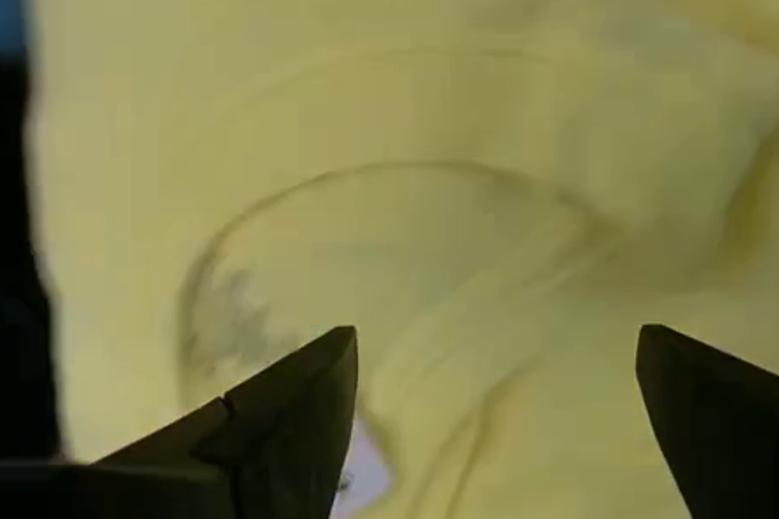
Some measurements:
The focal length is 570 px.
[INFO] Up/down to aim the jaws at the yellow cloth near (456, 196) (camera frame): up
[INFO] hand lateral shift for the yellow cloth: left by 0.007 m
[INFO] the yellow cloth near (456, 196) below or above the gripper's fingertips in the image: above
